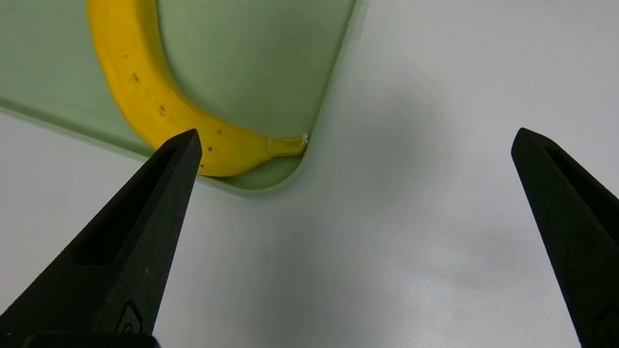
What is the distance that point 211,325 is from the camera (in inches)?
9.57

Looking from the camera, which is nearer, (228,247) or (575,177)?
(575,177)

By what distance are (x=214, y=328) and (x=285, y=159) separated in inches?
4.24

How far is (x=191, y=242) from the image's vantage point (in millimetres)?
247

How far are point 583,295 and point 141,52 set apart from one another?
0.722ft

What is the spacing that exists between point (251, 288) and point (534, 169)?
18.1cm

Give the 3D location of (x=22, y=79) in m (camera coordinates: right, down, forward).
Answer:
(-0.186, -0.062, 0.265)

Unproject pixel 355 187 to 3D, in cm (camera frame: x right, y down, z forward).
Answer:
(2.7, 0.8, 23.8)

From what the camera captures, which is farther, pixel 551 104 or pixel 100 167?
pixel 100 167

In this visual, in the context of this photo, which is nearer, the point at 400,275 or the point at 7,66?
the point at 400,275

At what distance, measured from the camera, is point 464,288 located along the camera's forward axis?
227 millimetres

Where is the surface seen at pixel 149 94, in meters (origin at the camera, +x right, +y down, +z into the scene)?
(-0.085, -0.042, 0.214)

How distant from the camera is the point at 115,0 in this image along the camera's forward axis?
0.724ft

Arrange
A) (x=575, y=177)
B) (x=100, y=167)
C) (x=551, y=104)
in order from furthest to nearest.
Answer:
(x=100, y=167)
(x=551, y=104)
(x=575, y=177)

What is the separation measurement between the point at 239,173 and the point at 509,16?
18.3cm

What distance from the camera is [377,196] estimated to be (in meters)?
0.236

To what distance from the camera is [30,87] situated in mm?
264

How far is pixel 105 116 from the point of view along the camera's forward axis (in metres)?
0.256

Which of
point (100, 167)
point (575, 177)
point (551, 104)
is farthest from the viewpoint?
point (100, 167)

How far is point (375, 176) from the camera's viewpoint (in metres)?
0.237

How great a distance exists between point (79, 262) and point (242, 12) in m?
0.209

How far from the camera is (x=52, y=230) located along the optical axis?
0.846 ft

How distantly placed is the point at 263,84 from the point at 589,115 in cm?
19.0
